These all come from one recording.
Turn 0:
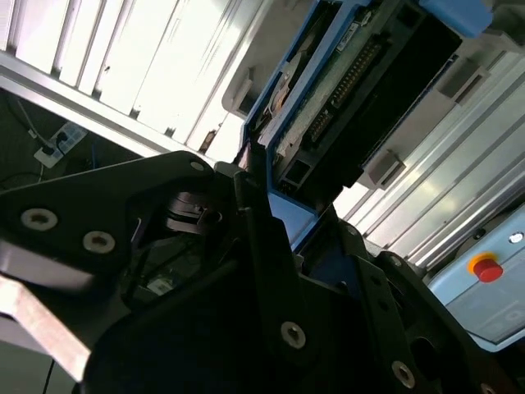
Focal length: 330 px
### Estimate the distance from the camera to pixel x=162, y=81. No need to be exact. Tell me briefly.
In camera coordinates, pixel x=162, y=81 has a depth of 32 cm.

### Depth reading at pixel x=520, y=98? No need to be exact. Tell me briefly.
In camera coordinates, pixel x=520, y=98 has a depth of 34 cm.

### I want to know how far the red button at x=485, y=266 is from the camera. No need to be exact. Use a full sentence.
The image puts the red button at x=485, y=266 at a depth of 39 cm.

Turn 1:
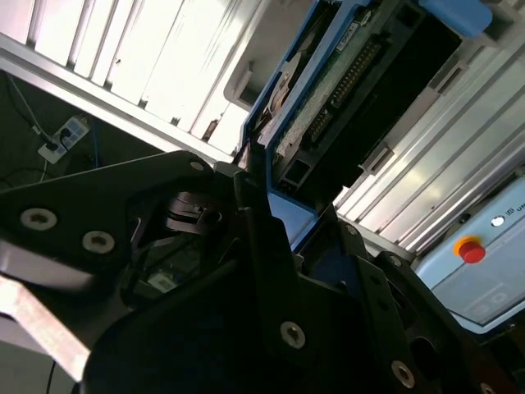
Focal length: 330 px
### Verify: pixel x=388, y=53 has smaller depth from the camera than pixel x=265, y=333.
No

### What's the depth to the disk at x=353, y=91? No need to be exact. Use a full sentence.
The disk at x=353, y=91 has a depth from the camera of 11 cm.

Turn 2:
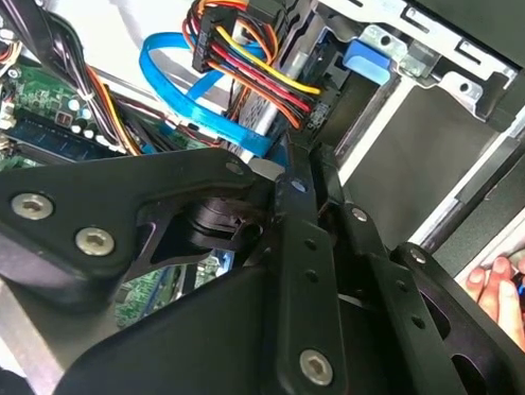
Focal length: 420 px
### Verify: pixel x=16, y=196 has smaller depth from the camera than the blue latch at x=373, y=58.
Yes

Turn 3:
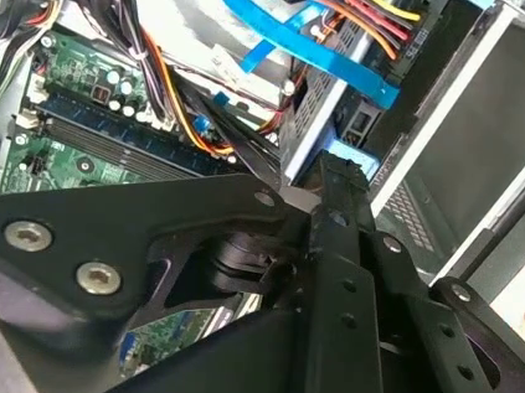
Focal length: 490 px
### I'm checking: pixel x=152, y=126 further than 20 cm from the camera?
Yes

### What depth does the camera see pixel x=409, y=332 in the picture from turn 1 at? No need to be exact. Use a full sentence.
The z-distance from the camera to pixel x=409, y=332 in the picture from turn 1 is 10 cm.

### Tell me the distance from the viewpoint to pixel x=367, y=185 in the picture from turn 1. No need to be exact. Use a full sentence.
The camera sees pixel x=367, y=185 in the picture from turn 1 at a depth of 43 cm.

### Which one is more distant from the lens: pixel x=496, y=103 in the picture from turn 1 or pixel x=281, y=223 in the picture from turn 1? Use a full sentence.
Looking at pixel x=496, y=103 in the picture from turn 1 and pixel x=281, y=223 in the picture from turn 1, the one further back is pixel x=496, y=103 in the picture from turn 1.

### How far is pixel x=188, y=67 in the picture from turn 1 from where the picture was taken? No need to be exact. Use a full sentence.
Seen from the camera, pixel x=188, y=67 in the picture from turn 1 lies at a depth of 35 cm.

